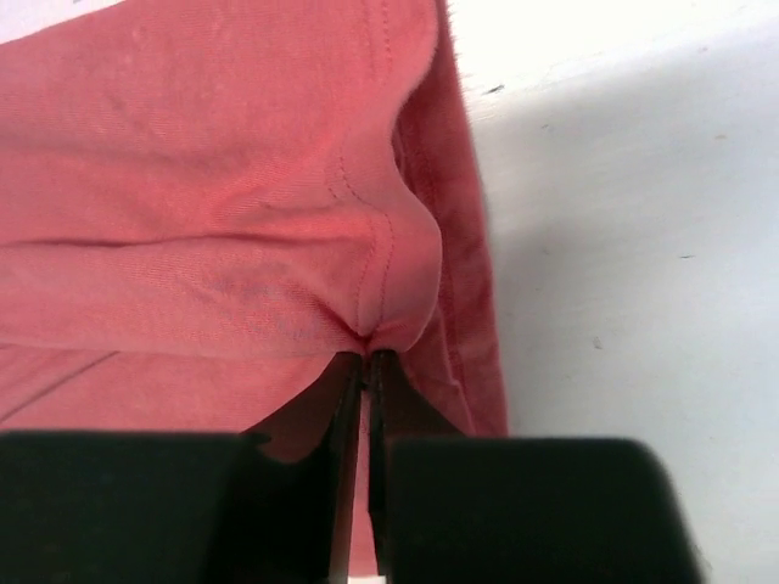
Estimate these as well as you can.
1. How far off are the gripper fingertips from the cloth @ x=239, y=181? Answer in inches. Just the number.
2.6
